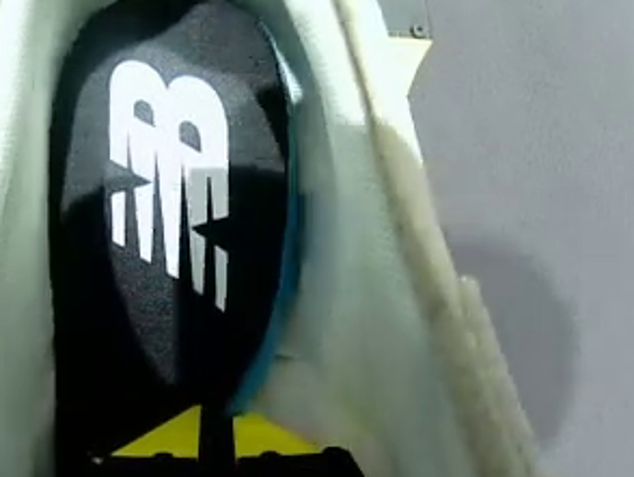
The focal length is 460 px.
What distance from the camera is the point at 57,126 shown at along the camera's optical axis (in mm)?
88

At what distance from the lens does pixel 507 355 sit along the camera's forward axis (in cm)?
15.3

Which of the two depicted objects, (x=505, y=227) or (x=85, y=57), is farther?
(x=505, y=227)

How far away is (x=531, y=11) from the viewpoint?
0.172 meters

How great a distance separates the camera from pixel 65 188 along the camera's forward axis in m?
0.091

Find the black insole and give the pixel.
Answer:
(164,219)

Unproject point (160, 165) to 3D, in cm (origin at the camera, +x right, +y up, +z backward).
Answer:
(-3.5, 1.7, -9.7)

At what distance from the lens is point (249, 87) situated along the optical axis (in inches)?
3.95

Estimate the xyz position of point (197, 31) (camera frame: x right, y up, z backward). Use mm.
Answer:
(-26, 48, -95)

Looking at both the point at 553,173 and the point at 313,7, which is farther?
the point at 553,173

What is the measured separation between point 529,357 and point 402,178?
13.0 cm

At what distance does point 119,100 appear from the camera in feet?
0.303

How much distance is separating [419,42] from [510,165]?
8.0 centimetres

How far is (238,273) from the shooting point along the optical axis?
0.102 meters

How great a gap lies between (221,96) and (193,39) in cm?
1.5

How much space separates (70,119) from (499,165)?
5.57 inches

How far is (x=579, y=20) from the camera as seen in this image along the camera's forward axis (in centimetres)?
17.7

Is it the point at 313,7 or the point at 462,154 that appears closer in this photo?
the point at 313,7
